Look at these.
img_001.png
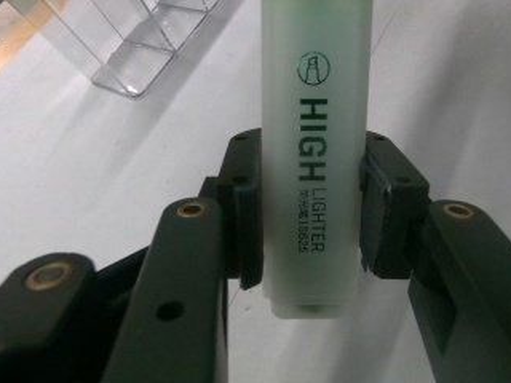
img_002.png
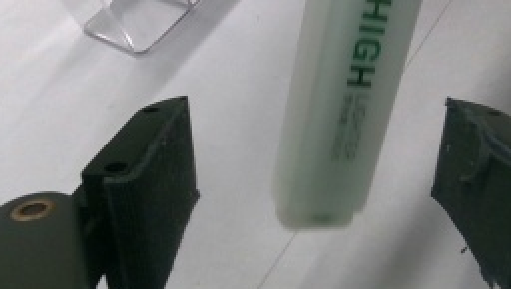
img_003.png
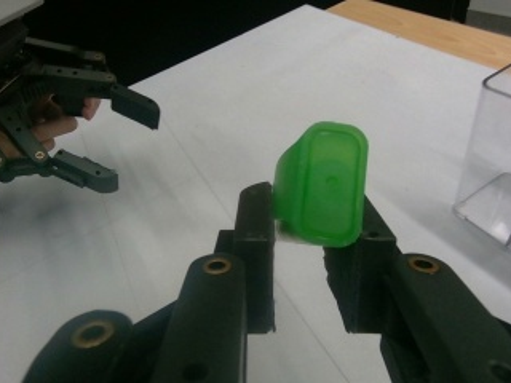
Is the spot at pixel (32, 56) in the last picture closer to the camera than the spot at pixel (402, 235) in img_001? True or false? false
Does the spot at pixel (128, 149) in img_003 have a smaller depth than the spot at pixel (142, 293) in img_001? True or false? false
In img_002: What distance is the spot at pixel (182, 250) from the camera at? 17.4 centimeters
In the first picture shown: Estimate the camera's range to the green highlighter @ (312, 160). 8.4 centimeters
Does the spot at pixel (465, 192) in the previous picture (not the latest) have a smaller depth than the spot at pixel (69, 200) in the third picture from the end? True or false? true
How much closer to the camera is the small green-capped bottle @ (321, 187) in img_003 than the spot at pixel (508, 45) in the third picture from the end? 8.9 centimeters
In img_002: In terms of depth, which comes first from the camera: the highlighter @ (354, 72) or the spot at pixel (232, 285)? the highlighter @ (354, 72)
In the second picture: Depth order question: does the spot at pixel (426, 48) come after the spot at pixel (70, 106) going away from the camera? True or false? false
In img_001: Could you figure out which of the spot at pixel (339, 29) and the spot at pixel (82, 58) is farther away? the spot at pixel (82, 58)
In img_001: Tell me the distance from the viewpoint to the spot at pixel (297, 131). 8.3 centimeters
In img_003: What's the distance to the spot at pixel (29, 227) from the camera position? 33.7 centimeters
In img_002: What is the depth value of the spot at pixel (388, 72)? 10.2 centimeters
